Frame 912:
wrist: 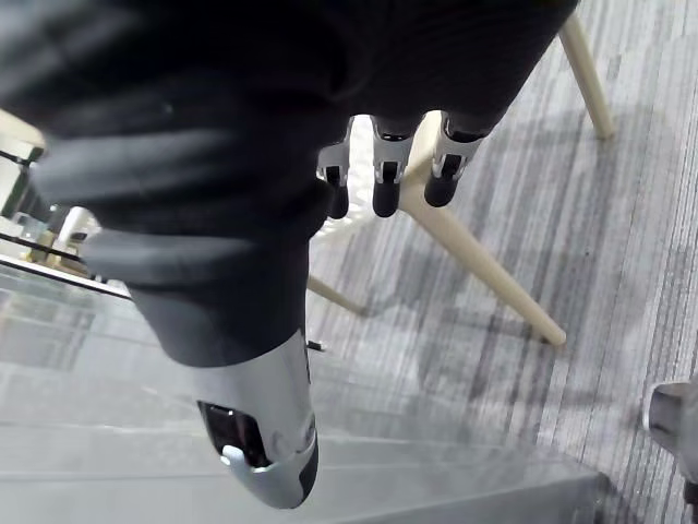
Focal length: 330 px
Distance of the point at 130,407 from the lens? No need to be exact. 18 centimeters
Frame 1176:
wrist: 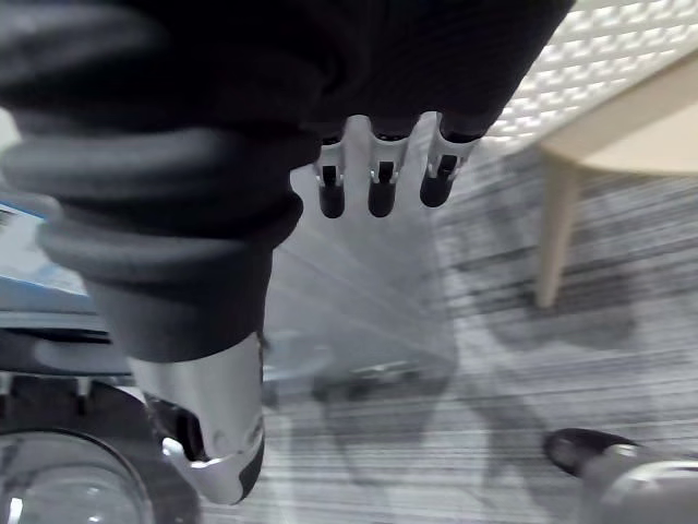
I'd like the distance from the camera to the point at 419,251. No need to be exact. 67 centimeters
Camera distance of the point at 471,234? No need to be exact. 64 centimeters
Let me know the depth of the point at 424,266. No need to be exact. 66 centimeters
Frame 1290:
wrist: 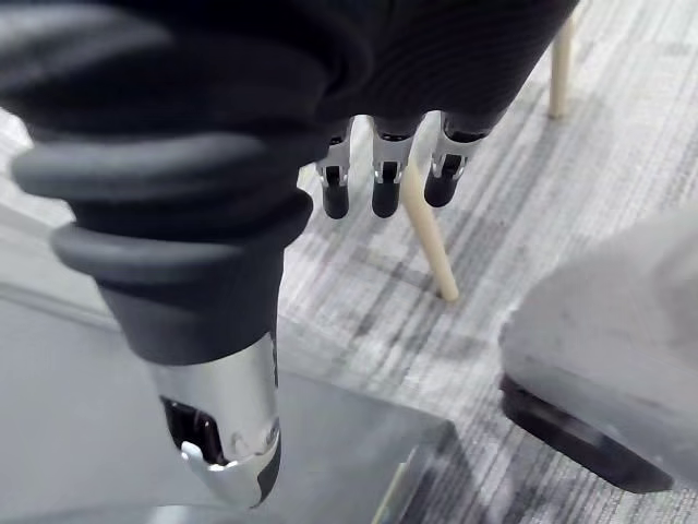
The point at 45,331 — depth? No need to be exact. 8 centimeters
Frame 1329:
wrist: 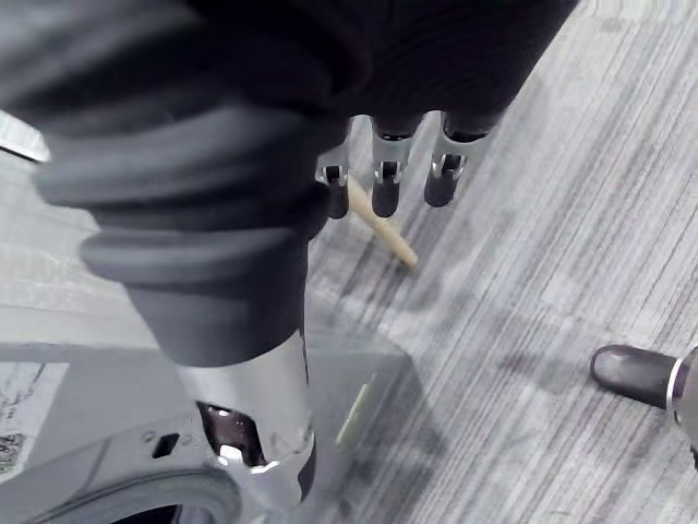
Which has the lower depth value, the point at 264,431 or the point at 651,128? The point at 264,431
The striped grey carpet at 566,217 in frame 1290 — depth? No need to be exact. 46 centimeters
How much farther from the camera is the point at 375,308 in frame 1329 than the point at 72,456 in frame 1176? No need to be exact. 23 centimeters
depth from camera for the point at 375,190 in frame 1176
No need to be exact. 17 centimeters
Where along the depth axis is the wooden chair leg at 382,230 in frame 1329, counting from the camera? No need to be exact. 50 centimeters
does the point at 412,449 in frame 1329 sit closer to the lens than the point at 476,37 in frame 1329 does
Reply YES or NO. NO
